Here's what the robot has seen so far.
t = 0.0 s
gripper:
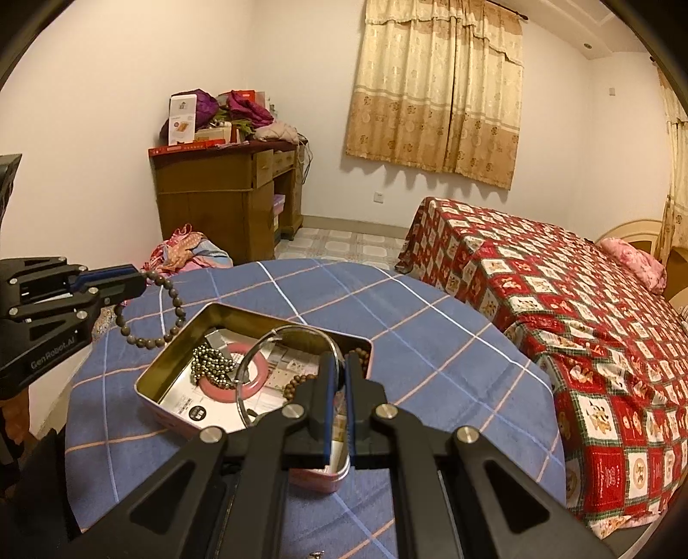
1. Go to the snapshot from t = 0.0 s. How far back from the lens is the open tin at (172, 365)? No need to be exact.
236 mm
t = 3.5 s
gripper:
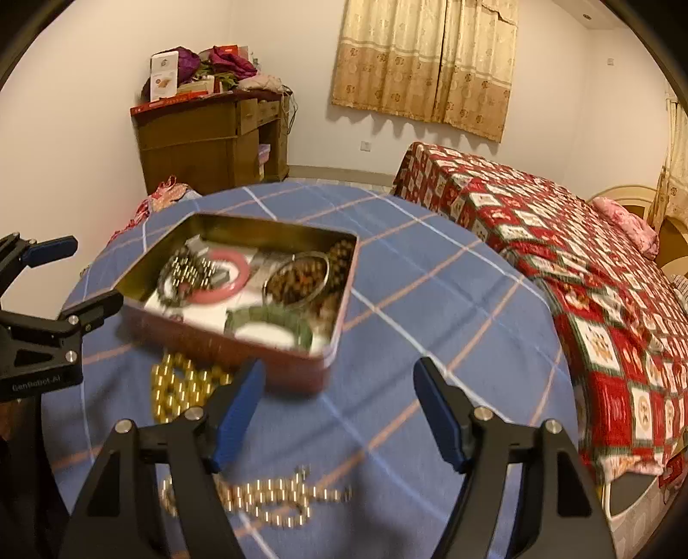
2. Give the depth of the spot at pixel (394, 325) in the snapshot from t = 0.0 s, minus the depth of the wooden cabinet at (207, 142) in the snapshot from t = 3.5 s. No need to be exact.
-600 mm
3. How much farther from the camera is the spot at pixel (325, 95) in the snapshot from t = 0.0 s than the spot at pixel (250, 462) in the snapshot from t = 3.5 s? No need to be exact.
1577 mm
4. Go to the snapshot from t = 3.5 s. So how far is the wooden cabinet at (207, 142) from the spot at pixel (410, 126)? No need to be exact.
1678 mm
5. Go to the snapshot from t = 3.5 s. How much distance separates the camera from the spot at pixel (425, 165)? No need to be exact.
1000 mm
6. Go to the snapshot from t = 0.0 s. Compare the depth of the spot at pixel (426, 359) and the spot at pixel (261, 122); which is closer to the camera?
the spot at pixel (426, 359)
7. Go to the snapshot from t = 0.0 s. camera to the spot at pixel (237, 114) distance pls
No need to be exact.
1179 mm
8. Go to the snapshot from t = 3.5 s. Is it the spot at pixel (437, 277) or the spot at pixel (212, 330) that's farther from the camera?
the spot at pixel (437, 277)
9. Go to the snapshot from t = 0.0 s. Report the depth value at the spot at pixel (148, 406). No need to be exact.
176 mm
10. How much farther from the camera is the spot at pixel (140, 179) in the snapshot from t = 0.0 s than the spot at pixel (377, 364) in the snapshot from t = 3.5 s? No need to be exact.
737 mm
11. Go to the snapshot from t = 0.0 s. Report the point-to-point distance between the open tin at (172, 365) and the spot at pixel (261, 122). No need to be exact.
1567 mm
